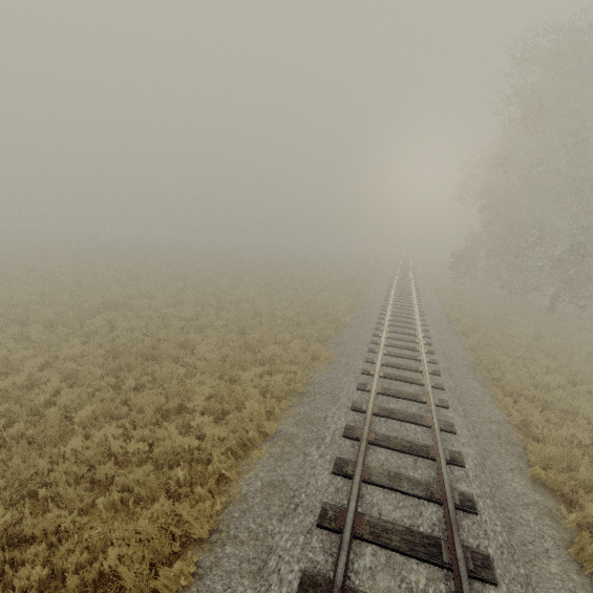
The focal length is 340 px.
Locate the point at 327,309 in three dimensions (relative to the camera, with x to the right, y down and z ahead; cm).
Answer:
(188, 80, 2001)

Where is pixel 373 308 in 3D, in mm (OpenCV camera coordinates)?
(4752, 769, 20868)

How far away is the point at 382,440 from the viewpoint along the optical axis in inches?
286

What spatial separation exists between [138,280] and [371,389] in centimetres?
1961

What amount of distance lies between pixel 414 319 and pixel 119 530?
16.4 m

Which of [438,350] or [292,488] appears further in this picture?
[438,350]

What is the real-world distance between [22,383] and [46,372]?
3.29 feet

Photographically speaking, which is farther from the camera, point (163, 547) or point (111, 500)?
point (111, 500)

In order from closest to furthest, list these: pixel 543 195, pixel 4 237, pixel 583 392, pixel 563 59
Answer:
1. pixel 583 392
2. pixel 563 59
3. pixel 543 195
4. pixel 4 237

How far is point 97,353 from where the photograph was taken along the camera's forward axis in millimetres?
11569

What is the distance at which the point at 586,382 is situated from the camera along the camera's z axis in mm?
12533

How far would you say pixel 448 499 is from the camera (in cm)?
550

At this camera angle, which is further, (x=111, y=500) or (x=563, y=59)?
(x=563, y=59)

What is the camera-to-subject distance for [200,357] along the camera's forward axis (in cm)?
1214

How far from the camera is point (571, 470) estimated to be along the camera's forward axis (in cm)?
767

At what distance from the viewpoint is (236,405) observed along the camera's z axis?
9.04 m

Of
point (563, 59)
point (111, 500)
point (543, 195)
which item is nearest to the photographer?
point (111, 500)

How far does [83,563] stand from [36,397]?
18.4 feet

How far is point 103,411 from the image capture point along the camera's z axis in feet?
25.6

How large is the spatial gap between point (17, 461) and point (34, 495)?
2.35 ft

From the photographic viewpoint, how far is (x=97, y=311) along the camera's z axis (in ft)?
53.8

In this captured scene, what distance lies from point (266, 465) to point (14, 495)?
4265 millimetres
